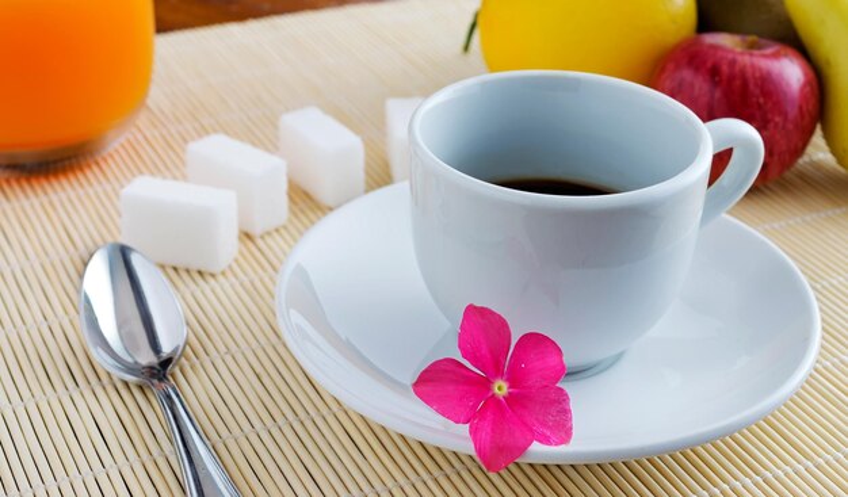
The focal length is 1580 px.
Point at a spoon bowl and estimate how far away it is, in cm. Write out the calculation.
Pixel: (130, 314)
Opposite edges: (104, 245), (155, 378)
Size in the image = √((155 − 104)² + (378 − 245)²) = 142 px
Actual size ≈ 3.5 cm
Depth = focal length × actual size / size in the image = 1580 × 3.5 / 142 = 38.9 cm
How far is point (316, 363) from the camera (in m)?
0.350
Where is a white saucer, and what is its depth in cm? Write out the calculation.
Pixel: (614, 406)
Opposite edges: (277, 309), (813, 362)
Size in the image = √((813 − 277)² + (362 − 309)²) = 539 px
Actual size ≈ 12.7 cm
Depth = focal length × actual size / size in the image = 1580 × 12.7 / 539 = 37.2 cm
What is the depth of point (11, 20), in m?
0.437
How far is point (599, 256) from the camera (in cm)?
34.6
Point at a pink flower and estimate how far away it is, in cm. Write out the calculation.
Pixel: (500, 389)
Opposite edges: (459, 325), (556, 444)
Size in the image = √((556 − 459)² + (444 − 325)²) = 154 px
Actual size ≈ 3.4 cm
Depth = focal length × actual size / size in the image = 1580 × 3.4 / 154 = 34.9 cm
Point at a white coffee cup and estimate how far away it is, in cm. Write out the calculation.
Pixel: (566, 236)
Opposite edges: (412, 206), (748, 187)
Size in the image = √((748 − 412)² + (206 − 187)²) = 337 px
Actual size ≈ 7.6 cm
Depth = focal length × actual size / size in the image = 1580 × 7.6 / 337 = 35.6 cm
